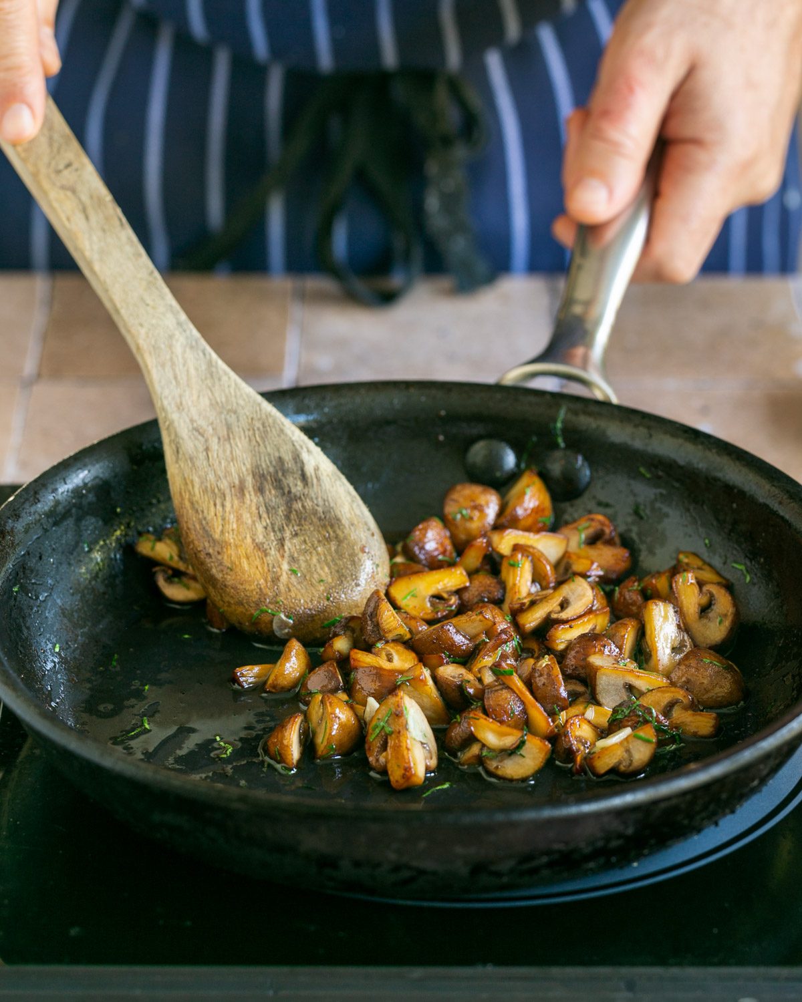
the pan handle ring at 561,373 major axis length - 4.4 centimetres
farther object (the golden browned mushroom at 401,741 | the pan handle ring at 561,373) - the pan handle ring
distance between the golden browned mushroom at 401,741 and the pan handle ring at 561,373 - 19.2 centimetres
